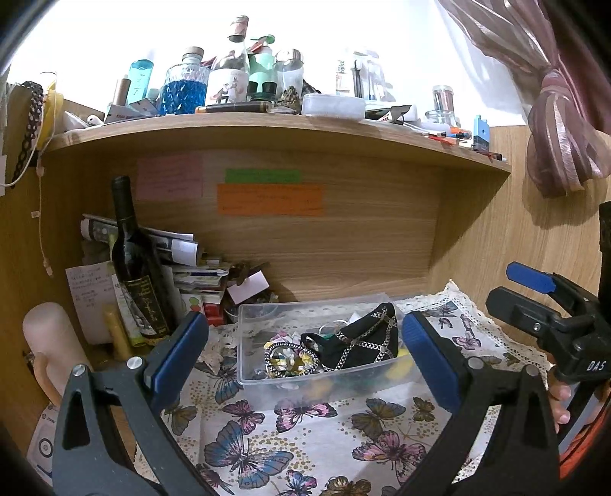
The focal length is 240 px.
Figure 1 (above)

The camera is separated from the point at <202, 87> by twenty-one centimetres.
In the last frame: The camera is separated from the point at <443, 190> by fifty-one centimetres.
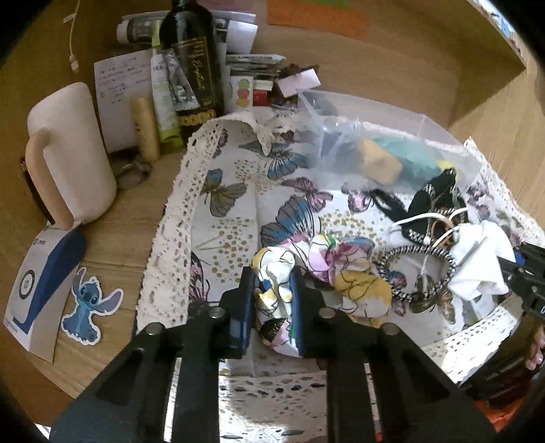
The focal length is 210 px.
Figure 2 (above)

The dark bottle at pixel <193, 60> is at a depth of seventeen centimetres.
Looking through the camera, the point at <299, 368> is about nine centimetres away.
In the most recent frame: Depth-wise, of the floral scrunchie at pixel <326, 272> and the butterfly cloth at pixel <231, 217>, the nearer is the floral scrunchie.
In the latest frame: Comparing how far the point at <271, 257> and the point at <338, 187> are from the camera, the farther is the point at <338, 187>.
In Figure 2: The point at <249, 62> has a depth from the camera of twenty-four centimetres.
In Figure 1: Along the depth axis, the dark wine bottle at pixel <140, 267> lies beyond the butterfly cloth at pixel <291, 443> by five centimetres.
